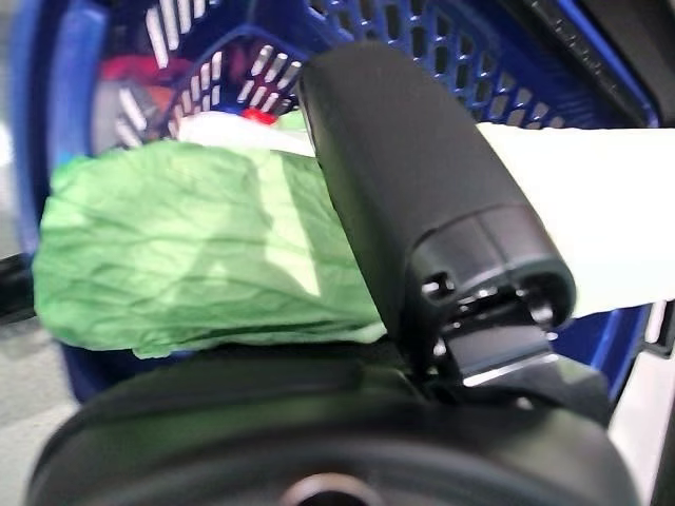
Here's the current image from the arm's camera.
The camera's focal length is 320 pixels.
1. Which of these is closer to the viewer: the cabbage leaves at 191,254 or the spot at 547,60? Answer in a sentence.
The cabbage leaves at 191,254 is closer to the camera.
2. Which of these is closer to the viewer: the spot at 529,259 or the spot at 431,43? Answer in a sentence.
The spot at 529,259 is closer to the camera.
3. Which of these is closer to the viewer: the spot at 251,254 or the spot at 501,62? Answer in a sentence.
The spot at 251,254 is closer to the camera.
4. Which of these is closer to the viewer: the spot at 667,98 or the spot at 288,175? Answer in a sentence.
The spot at 288,175 is closer to the camera.
